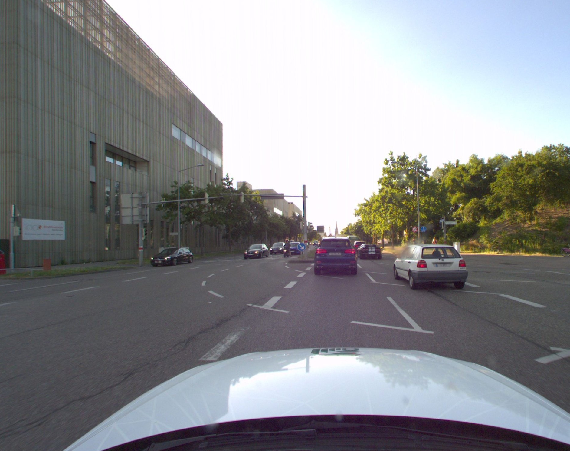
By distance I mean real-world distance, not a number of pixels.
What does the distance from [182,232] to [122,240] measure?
43.1ft

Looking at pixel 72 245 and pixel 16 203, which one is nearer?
pixel 16 203

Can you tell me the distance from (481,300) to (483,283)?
316 centimetres

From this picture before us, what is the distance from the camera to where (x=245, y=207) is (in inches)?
1938

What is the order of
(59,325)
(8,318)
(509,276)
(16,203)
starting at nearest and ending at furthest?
(59,325) → (8,318) → (509,276) → (16,203)

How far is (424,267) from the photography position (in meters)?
7.88

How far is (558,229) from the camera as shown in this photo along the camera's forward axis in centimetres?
2551

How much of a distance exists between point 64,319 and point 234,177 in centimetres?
4492

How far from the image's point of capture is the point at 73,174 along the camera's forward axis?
30467 millimetres

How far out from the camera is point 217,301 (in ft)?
26.5

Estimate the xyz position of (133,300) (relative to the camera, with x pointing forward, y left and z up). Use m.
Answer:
(9.17, 4.21, -2.13)

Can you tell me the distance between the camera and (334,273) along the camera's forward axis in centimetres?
1347

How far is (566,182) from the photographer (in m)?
25.7

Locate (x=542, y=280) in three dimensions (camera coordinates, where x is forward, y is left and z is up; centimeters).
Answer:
(917, -932, -195)

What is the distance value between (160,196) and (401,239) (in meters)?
53.6

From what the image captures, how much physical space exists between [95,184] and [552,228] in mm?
45982

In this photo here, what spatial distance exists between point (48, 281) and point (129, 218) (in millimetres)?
11049

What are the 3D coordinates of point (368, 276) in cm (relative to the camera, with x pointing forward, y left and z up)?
(1226, -370, -217)

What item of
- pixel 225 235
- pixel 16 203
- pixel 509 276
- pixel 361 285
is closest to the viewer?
pixel 361 285

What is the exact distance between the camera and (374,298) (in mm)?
7520

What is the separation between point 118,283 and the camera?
1401 centimetres

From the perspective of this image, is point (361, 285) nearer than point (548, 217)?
Yes

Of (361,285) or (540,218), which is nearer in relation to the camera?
(361,285)
